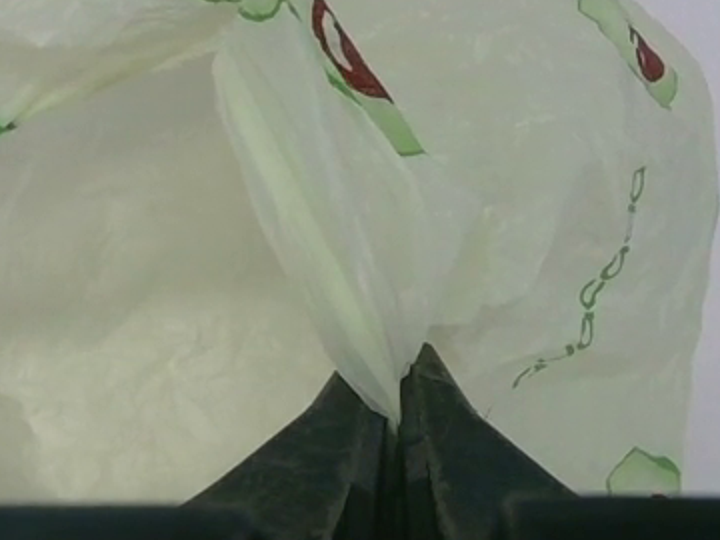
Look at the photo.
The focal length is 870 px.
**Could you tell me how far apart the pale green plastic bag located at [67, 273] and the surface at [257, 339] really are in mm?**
75 millimetres

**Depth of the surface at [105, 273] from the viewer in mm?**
330 millimetres

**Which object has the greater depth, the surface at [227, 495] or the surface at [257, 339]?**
the surface at [257, 339]

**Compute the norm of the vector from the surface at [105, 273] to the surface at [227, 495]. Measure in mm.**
262 millimetres

